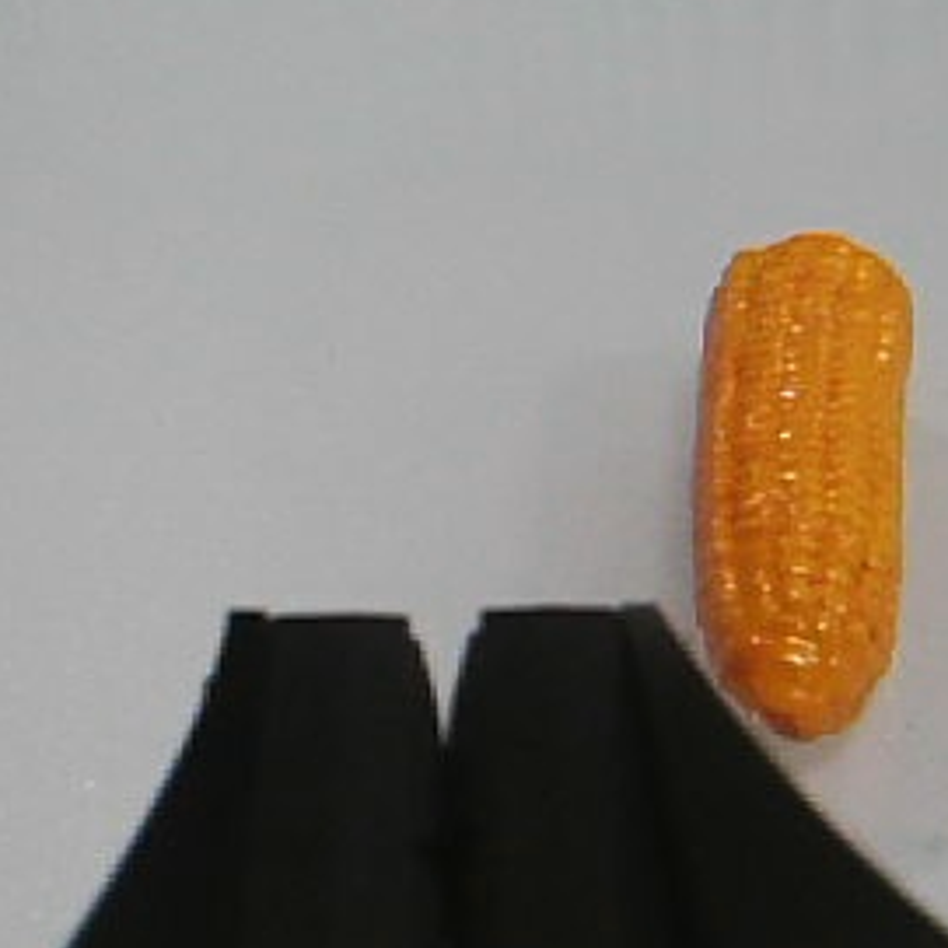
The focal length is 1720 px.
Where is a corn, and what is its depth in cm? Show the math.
Pixel: (806, 341)
Edge pixels: (699, 480), (902, 489)
Size in pixels = sqrt((902 - 699)**2 + (489 - 480)**2) = 203 px
Physical size ~ 3.9 cm
Distance from the camera = focal length * physical size / size in pixels = 1720 * 3.9 / 203 = 33.0 cm
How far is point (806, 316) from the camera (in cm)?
37.3
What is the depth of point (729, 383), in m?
0.36
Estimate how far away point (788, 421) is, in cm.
34.7
